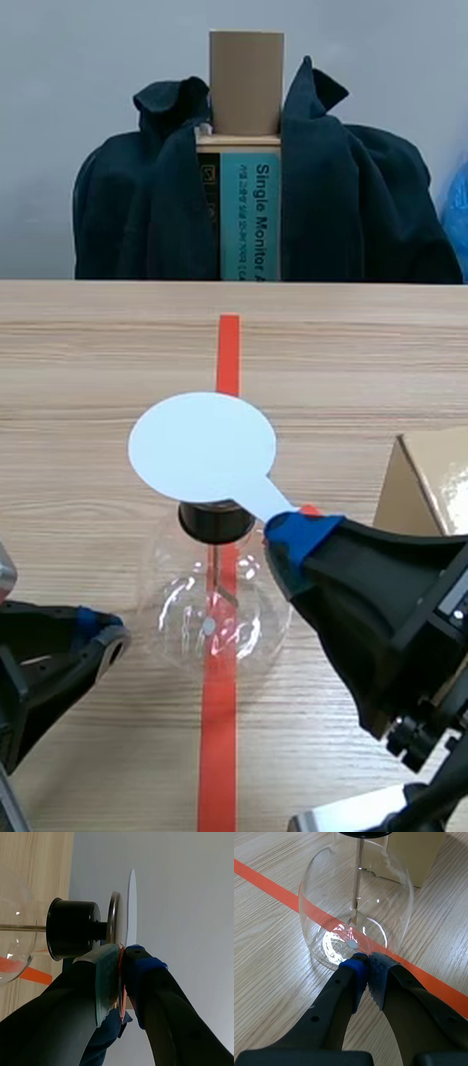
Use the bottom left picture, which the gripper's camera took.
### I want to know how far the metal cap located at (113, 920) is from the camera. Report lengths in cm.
13.9

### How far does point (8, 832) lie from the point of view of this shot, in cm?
33.9

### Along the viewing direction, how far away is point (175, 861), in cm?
86.6

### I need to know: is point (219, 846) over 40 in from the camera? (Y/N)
N

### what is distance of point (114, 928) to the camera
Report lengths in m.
0.140

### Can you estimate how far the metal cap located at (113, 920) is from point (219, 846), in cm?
84.4

